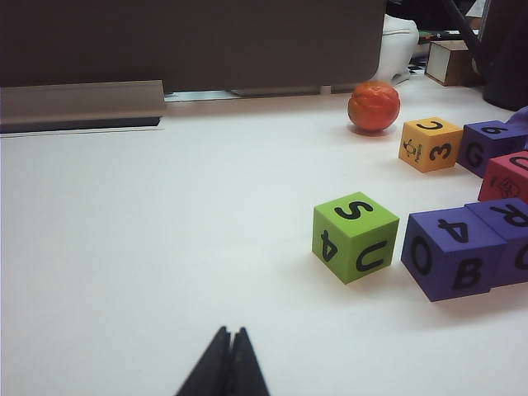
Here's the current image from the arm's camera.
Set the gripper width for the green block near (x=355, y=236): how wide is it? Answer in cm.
8.2 centimeters
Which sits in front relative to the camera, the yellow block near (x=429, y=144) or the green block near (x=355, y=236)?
The green block
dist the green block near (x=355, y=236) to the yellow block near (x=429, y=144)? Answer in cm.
22.9 centimeters
